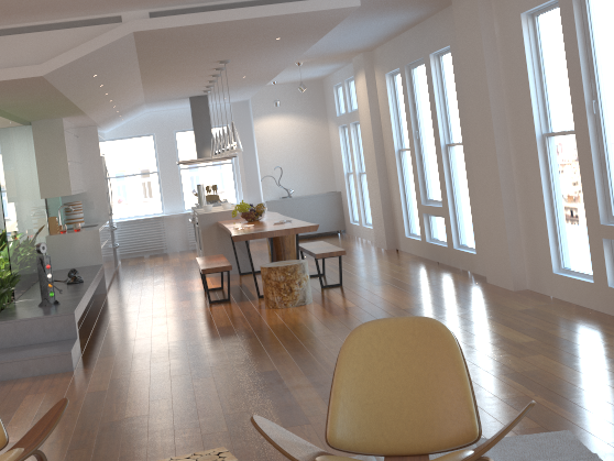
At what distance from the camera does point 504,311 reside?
308 inches

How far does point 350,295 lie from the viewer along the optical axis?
9.64 m

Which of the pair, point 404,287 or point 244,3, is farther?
point 404,287

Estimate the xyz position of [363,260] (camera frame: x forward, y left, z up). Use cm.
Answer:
(1255, -71, -37)

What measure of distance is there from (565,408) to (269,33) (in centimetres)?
472

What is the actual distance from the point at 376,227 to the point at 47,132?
4.76m

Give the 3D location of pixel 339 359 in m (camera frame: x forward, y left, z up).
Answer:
(3.77, -0.12, -0.49)

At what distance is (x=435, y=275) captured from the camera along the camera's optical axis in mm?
10350

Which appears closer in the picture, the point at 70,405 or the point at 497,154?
the point at 70,405

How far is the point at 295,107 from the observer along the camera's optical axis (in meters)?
17.1

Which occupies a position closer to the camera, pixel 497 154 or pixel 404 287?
pixel 497 154

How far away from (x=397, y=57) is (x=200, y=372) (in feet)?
20.6

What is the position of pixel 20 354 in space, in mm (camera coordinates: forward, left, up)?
(7472, 2214, -963)

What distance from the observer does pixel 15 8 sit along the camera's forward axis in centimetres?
673

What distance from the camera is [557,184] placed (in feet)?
26.3

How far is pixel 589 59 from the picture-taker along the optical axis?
7066 millimetres

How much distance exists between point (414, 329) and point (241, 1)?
453 centimetres

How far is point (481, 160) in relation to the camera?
9.09 m

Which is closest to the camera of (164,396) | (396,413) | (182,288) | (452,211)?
(396,413)

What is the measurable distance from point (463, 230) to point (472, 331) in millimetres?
3530

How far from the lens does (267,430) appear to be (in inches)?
132

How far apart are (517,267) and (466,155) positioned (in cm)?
160

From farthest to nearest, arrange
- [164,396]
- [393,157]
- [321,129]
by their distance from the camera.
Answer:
[321,129] → [393,157] → [164,396]
